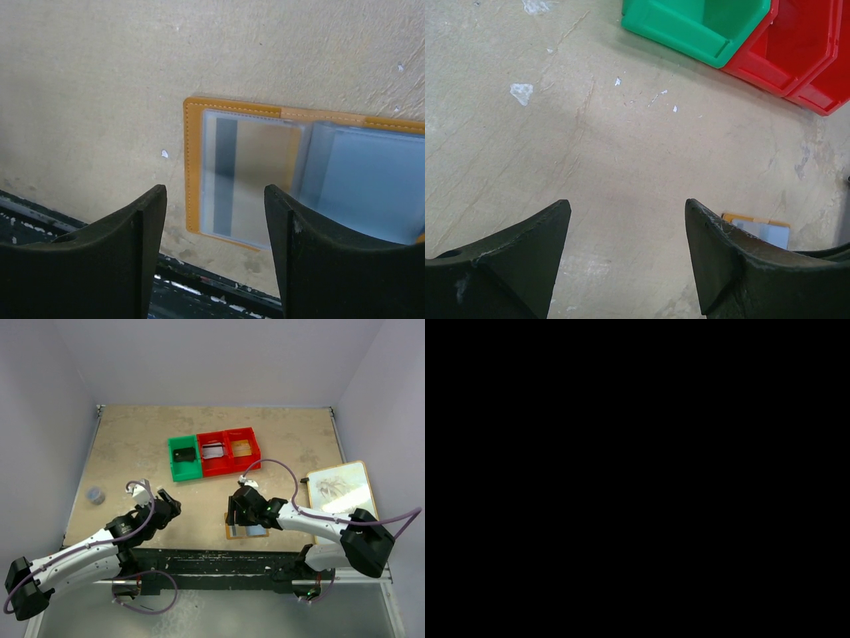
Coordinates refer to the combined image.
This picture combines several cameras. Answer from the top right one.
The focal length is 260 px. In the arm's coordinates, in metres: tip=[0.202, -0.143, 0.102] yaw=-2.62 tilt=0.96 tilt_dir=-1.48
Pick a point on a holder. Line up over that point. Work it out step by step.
Holder: pixel (760, 229)
Spot straight below the gripper: (576, 190)
Offset right in the image ≈ 0.266 m
Offset up in the image ≈ -0.069 m
Image right, in the arm's axes = (cos(yaw), sin(yaw)) = (cos(-2.62), sin(-2.62)) = (-0.867, -0.498)
Image up, in the arm's axes = (-sin(yaw), cos(yaw)) = (0.498, -0.867)
Move = offset right × image right + offset up × image up = 0.266 × (-0.867, -0.498) + (-0.069) × (0.498, -0.867) = (-0.265, -0.073) m
New position = tip + move = (0.202, -0.143) + (-0.265, -0.073) = (-0.063, -0.216) m
Distance to move = √((-0.265)² + (-0.073)²) = 0.275 m
Lined up to begin with (within 0.02 m)? 0.275 ≥ 0.02, so no
